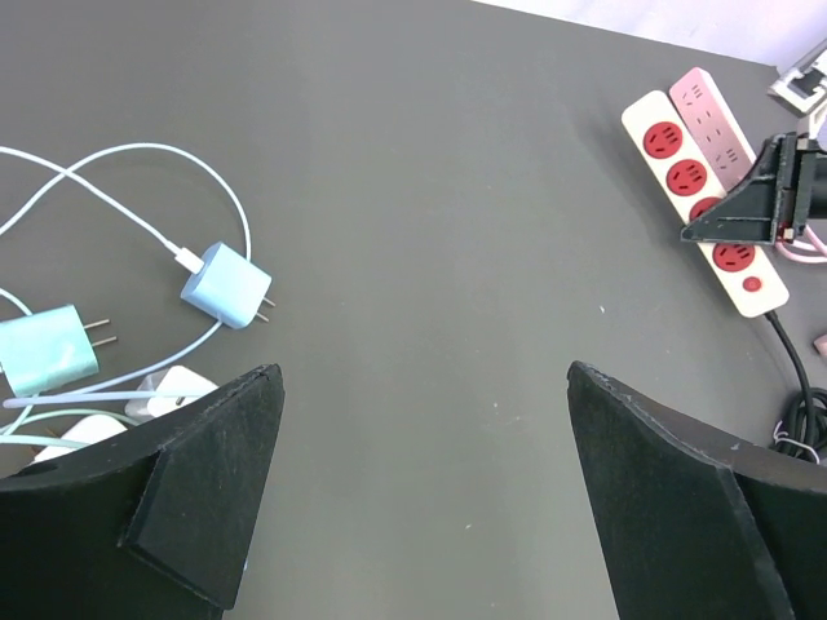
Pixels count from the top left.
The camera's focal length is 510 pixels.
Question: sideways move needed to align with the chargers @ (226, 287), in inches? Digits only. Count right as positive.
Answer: -5.0

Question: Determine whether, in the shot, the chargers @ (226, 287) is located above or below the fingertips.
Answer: above

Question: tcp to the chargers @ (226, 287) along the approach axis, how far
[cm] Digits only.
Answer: 13.7

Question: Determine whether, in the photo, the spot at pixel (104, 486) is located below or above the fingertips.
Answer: below

